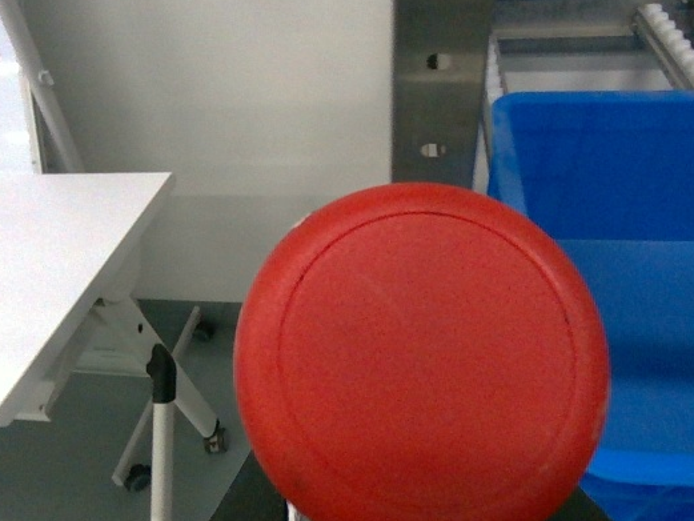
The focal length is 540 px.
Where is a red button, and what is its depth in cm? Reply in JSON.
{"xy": [422, 371], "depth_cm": 6.1}
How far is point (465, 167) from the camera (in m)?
0.309
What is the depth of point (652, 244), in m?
0.526
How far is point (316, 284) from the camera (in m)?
0.063
